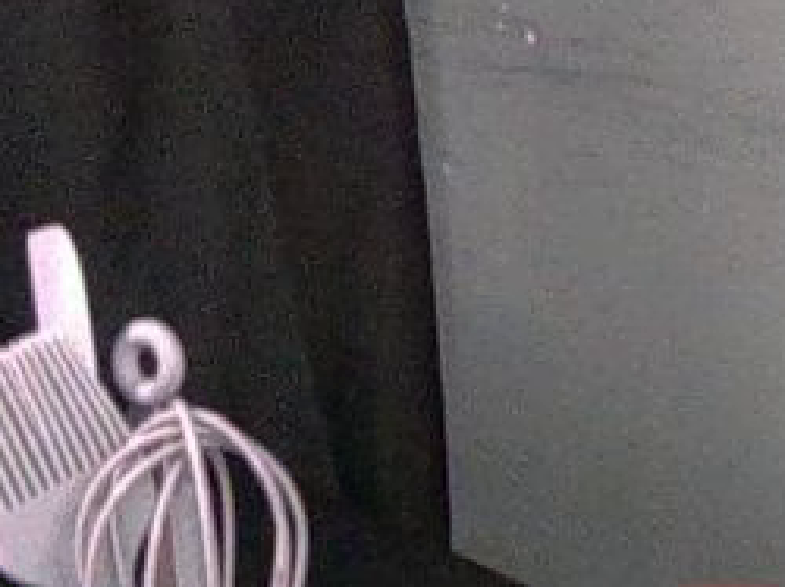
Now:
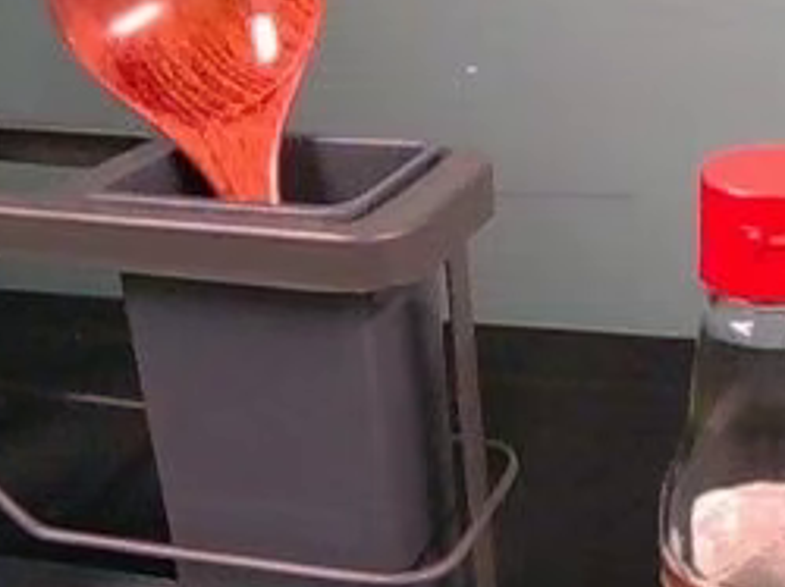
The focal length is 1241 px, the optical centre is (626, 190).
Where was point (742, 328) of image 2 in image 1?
out of view
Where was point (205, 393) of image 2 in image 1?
out of view
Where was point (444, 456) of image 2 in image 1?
out of view
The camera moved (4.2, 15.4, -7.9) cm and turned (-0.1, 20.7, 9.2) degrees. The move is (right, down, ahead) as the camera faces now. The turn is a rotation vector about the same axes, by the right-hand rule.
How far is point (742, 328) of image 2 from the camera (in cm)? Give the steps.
In image 1: out of view, so can't triangulate
Depth: about 23.9 cm
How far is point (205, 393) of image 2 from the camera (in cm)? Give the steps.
In image 1: out of view, so can't triangulate
Depth: about 26.9 cm
